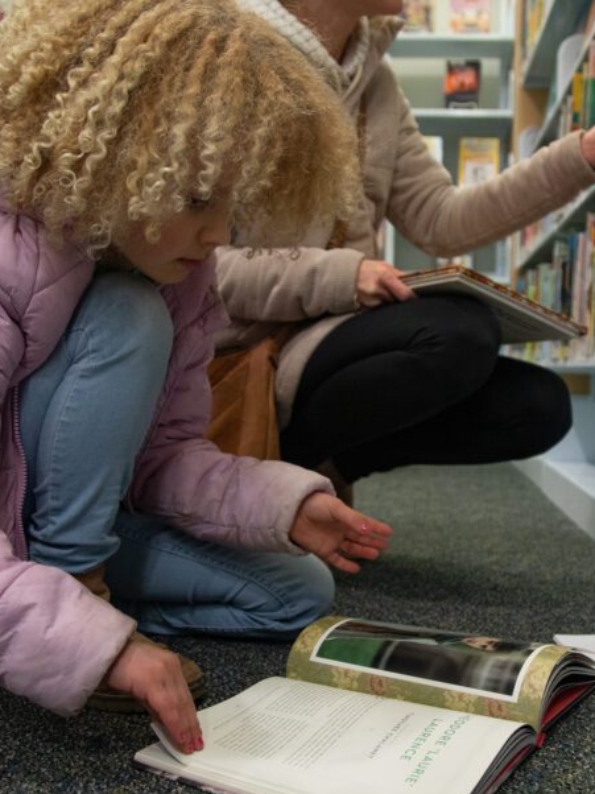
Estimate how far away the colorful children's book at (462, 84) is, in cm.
328.1
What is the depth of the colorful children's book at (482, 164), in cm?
323.0
